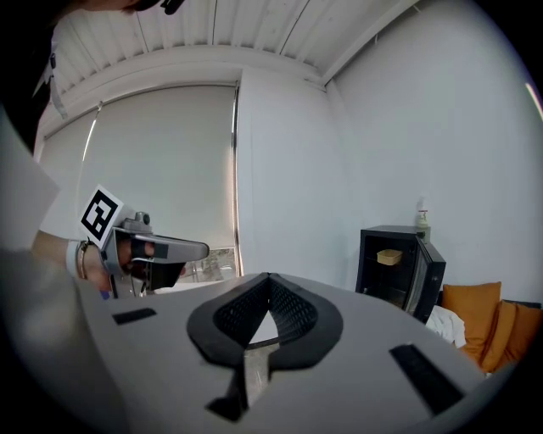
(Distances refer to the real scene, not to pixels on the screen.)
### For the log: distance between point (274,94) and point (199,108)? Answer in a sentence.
I get 71.3 cm.

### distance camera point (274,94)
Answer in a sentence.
Point (274,94) sits about 94.4 cm away.

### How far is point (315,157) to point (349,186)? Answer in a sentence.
It's about 44.5 cm.

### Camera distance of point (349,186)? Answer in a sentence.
Its depth is about 111.7 cm.

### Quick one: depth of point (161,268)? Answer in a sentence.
I'd say 15.0 cm.

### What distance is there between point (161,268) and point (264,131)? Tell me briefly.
Approximately 104.5 cm.

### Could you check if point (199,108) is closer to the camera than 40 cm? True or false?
False

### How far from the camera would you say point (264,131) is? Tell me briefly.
Around 90.0 cm.

